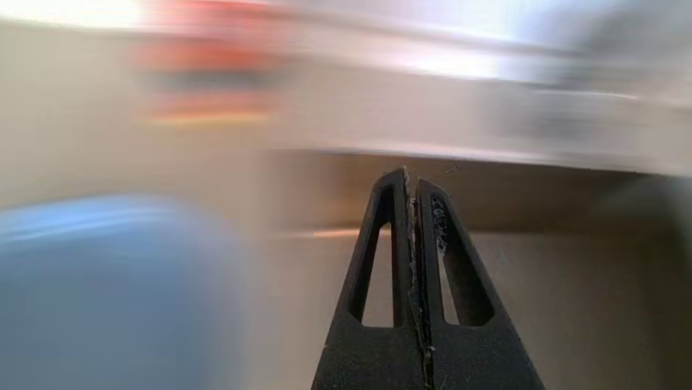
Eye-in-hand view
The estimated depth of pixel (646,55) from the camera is 53.0 centimeters.
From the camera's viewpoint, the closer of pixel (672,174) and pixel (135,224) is pixel (135,224).
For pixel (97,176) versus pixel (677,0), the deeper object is pixel (677,0).
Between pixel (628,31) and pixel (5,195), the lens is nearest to pixel (5,195).
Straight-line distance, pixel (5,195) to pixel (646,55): 63.4 centimeters.
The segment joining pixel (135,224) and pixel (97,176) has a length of 4.7 centimeters.
